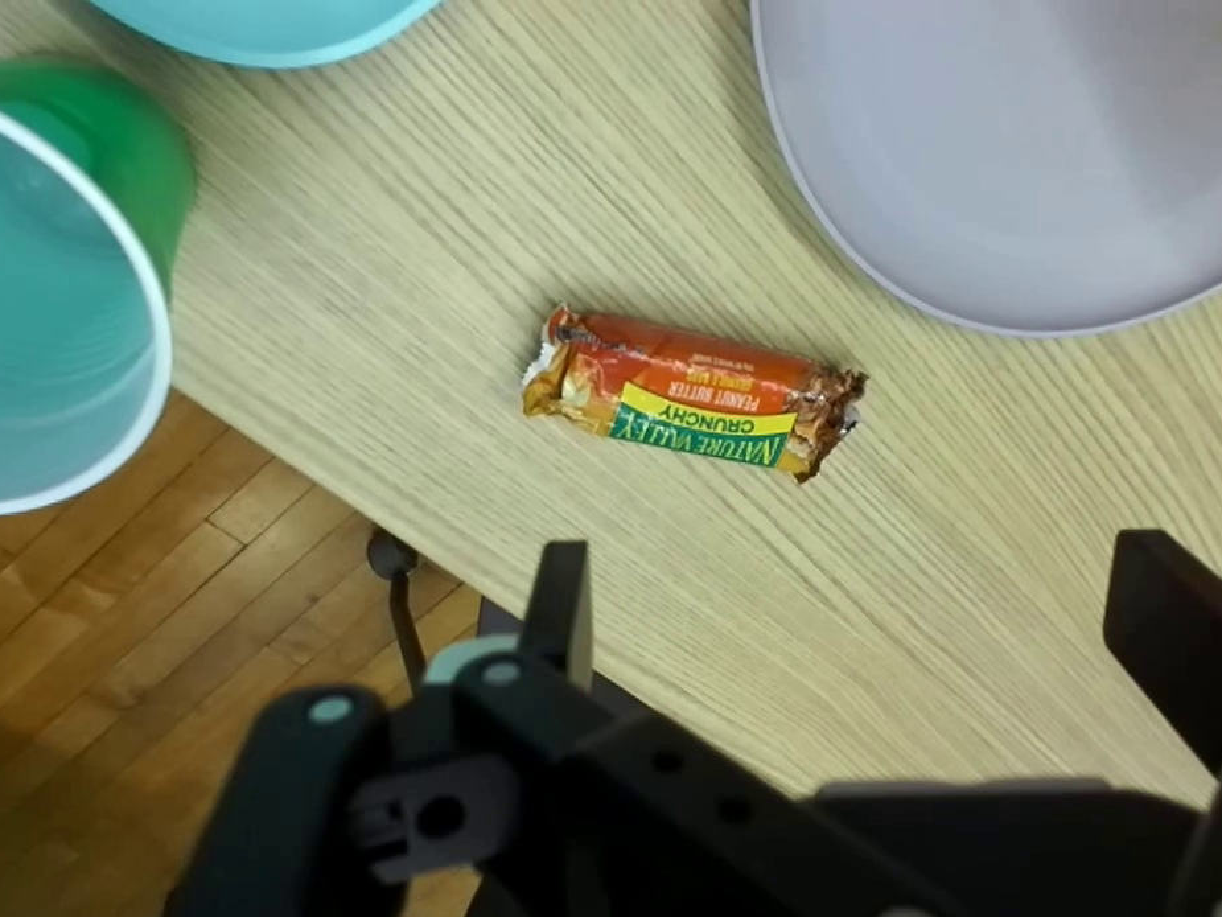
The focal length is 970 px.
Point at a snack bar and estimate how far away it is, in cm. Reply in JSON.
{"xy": [695, 391], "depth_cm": 33.7}
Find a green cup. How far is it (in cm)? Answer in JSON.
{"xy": [13, 283], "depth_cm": 26.9}
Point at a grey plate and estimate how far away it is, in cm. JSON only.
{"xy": [1070, 159], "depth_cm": 34.1}
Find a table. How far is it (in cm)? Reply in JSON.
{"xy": [410, 200], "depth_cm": 31.1}
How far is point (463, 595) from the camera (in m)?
1.306
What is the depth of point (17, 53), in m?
0.270
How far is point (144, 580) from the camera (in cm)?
121.3
